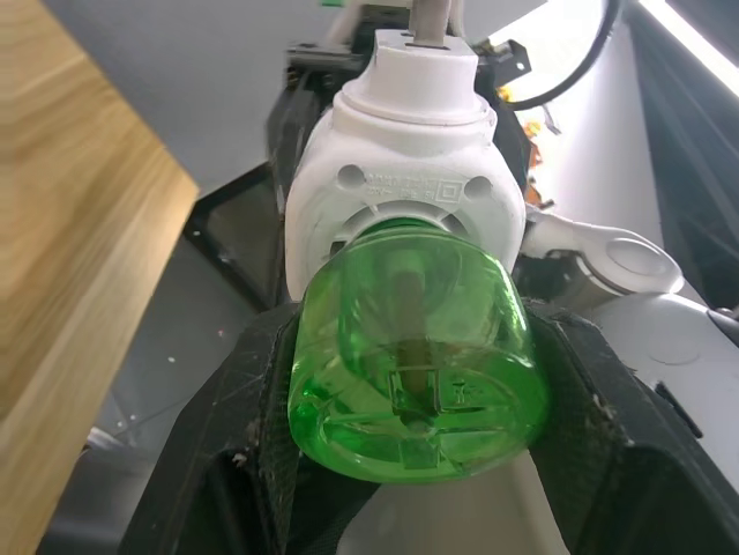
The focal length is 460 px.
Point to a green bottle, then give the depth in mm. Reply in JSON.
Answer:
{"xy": [409, 352], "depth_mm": 67}

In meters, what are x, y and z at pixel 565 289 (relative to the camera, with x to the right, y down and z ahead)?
(0.127, 0.008, 0.294)

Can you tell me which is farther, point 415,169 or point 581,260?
point 581,260

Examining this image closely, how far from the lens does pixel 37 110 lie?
377mm

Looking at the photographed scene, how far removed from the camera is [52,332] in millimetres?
303

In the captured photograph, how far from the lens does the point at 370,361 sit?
0.067 m

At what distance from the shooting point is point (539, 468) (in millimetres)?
79

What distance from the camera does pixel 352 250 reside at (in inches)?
3.32

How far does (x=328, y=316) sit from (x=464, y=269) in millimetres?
25

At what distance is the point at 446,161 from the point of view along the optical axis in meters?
0.093

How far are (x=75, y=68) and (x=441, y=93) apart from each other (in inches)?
19.25

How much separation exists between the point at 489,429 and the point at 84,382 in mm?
322

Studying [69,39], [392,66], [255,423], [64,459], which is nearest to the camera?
[255,423]

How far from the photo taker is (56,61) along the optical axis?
421 mm

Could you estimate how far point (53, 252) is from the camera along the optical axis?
12.85 inches

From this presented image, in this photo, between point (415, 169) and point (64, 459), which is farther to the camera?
point (64, 459)

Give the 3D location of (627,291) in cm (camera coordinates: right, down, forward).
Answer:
(15.2, 0.8, 26.7)

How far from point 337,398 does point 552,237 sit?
25.7cm
